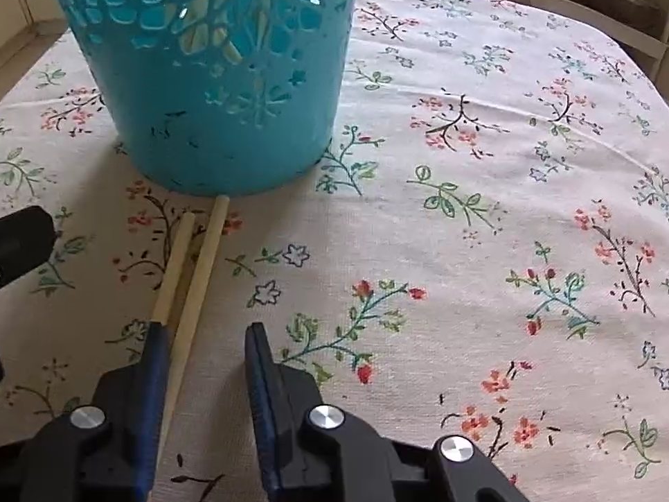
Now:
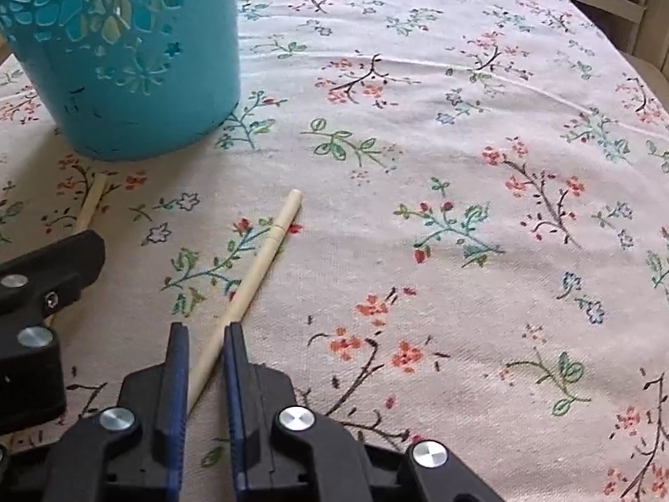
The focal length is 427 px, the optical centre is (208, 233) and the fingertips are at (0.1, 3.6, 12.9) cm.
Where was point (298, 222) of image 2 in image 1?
[420, 287]
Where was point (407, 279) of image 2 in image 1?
[523, 352]
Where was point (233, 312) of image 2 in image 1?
[365, 393]
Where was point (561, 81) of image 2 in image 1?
[626, 137]
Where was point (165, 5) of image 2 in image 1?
[301, 26]
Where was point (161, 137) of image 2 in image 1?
[258, 175]
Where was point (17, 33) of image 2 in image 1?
[106, 33]
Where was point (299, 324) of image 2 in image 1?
[431, 403]
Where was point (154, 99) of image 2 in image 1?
[263, 132]
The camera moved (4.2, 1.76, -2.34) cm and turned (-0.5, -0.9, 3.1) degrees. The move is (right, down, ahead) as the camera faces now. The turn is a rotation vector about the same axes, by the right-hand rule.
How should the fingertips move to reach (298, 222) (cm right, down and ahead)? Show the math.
Same point in image 1: (420, 287)
Lens distortion: too large to triangulate
Depth by eye ≈ 15.4 cm
Right of the camera = (x − centre x) × depth ÷ focal length = (298 − 208) × 15.4 ÷ 427 = 3.2 cm
Down from the camera = (y − centre y) × depth ÷ focal length = (222 − 233) × 15.4 ÷ 427 = -0.4 cm
Offset = (right, down, depth) − fingertips = (3.2, -0.4, 15.4) − (0.1, 3.6, 12.9) = (3.1, -4.0, 2.5) cm
Would the fingertips close on that exact spot? no
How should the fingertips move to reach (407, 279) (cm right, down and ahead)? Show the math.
Same point in image 1: (523, 352)
Lens distortion: too large to triangulate
Depth by eye ≈ 13.1 cm
Right of the camera ≈ 6.6 cm
Down from the camera ≈ 1.5 cm
Offset = (right, down, depth) − fingertips = (6.6, 1.5, 13.1) − (0.1, 3.6, 12.9) = (6.5, -2.1, 0.2) cm
Would the fingertips close on that exact spot? no
